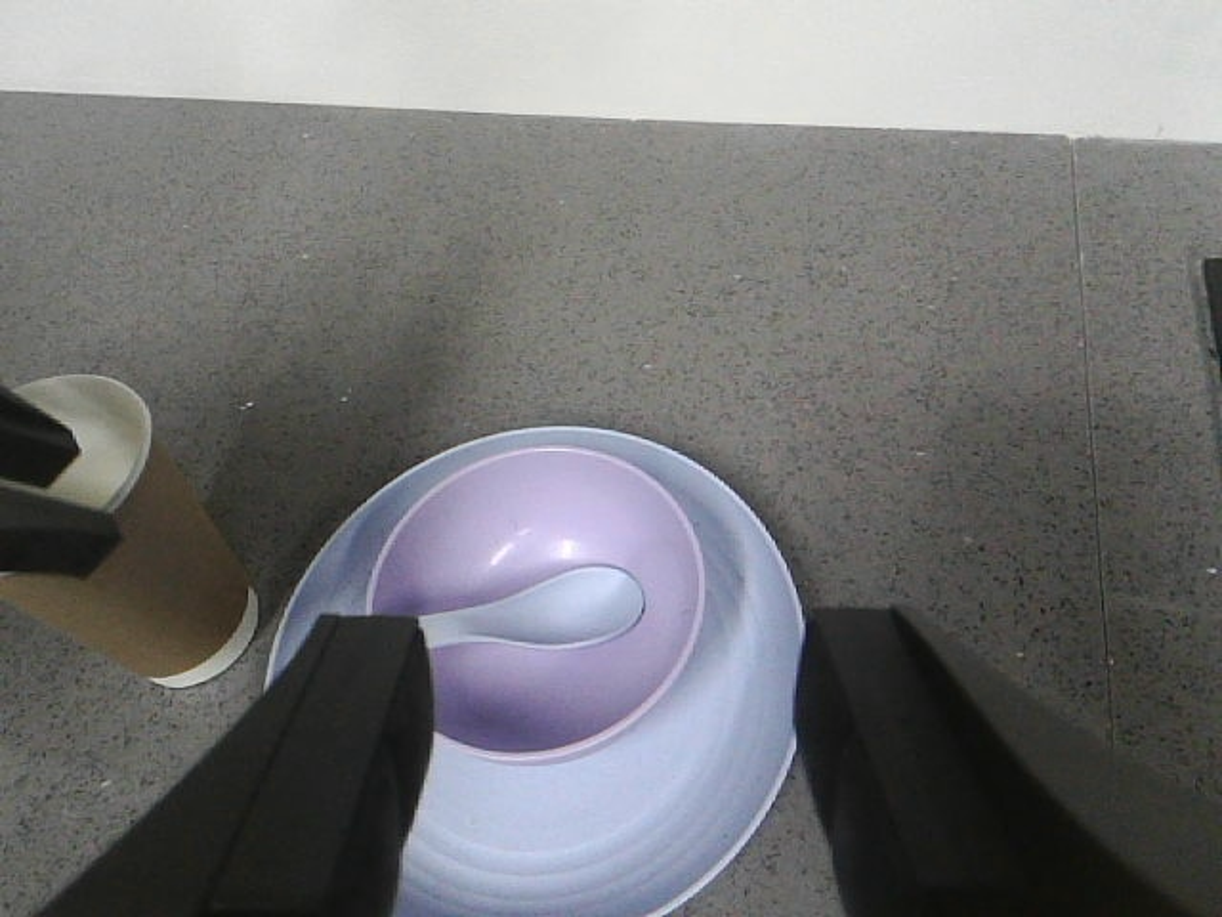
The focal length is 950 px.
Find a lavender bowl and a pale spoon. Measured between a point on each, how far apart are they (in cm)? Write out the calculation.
Lavender bowl: pixel (575, 505), depth ≈ 41.9 cm
Pale spoon: pixel (556, 612), depth ≈ 41.5 cm
Offset in the image plane ≈ 4.7 cm
Depth offset = 41.9 - 41.5 = 0.4 cm
Total distance = √(offset in the image plane² + depth offset²) = √(4.7² + 0.4²) = 4.7 cm
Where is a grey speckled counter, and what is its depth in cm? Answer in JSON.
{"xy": [764, 268], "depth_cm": 54.0}
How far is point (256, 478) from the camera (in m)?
0.49
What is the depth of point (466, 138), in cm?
64.4
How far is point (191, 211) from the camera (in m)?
0.63
